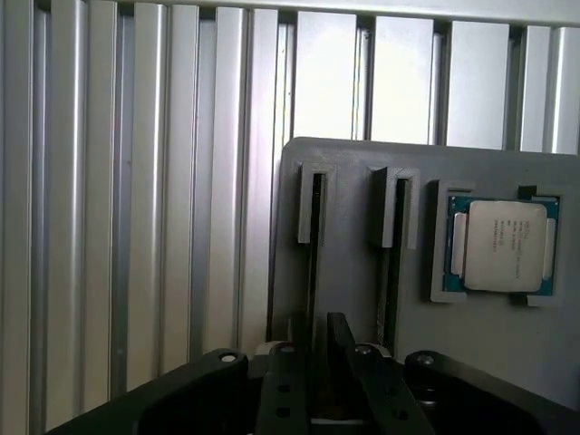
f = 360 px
> If a cursor that belongs on the ram sat on the processor instead, which way would it be off, left or right?
right
> Suppose the ram slid a tiny bit left within the picture. Would its on-screen distance from the processor grow?
yes
